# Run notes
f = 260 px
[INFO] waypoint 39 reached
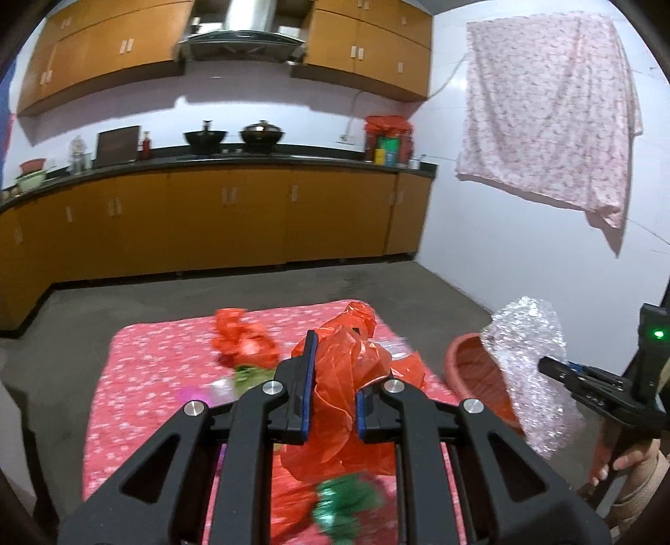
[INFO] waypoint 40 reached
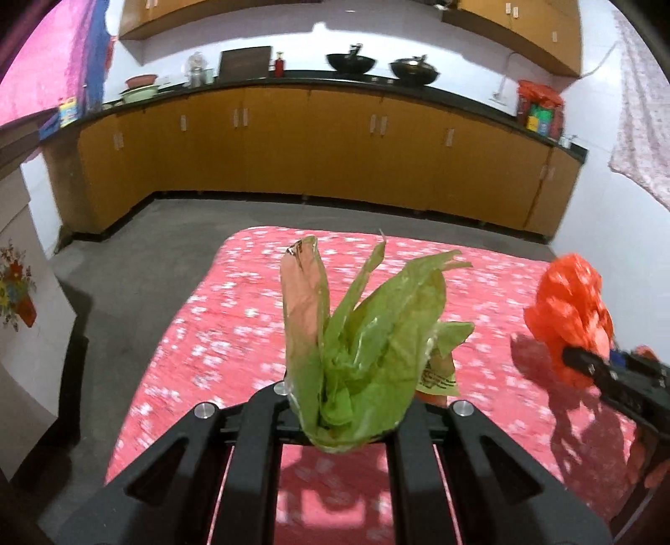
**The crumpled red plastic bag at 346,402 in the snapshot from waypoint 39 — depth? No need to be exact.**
3 in

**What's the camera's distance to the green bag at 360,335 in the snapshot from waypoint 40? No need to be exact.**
3 in

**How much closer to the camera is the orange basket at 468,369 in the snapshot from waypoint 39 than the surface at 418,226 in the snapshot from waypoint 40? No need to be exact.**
37 in

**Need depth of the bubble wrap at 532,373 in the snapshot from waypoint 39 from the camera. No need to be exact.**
8 in

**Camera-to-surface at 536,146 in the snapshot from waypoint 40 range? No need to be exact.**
43 in

